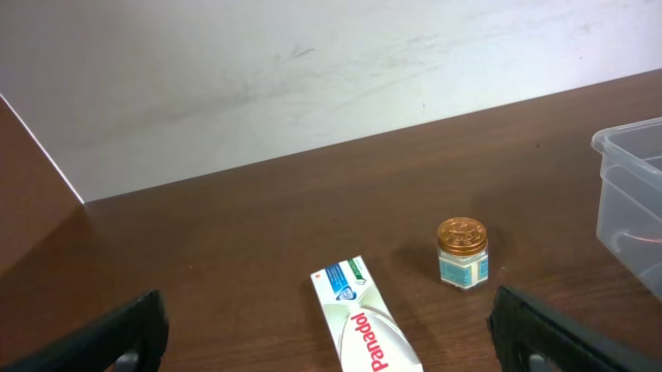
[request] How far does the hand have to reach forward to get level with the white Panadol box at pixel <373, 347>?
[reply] 0.090 m
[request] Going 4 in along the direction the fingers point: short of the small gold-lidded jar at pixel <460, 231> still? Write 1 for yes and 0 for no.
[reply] 1
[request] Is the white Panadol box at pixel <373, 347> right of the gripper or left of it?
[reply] right
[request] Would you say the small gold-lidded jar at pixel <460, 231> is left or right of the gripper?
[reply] right
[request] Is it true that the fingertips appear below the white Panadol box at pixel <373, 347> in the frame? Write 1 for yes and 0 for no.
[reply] 0
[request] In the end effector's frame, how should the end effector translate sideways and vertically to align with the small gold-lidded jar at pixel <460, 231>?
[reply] right 0.107 m and down 0.083 m
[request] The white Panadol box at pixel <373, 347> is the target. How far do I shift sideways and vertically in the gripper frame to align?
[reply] right 0.030 m and down 0.131 m
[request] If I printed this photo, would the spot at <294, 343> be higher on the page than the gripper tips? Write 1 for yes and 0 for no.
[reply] 0
